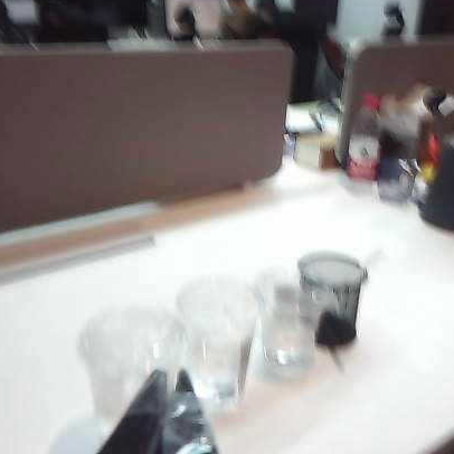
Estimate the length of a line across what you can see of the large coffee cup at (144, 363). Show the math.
Physical size ≈ 7.7 cm
Edges: (89, 377), (182, 354)
Size in the image = √((182 − 89)² + (377 − 354)²) = 96 px
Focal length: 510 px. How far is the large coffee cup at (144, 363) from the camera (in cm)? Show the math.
Distance = focal length × physical size ÷ size in the image = 510 × 7.7 ÷ 96 = 40.9 cm
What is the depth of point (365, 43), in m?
1.231
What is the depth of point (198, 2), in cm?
421.6
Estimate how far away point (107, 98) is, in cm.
91.5
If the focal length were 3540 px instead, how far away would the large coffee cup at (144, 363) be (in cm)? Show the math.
Distance = focal length × physical size ÷ size in the image = 3540 × 7.7 ÷ 96 = 283.9 cm
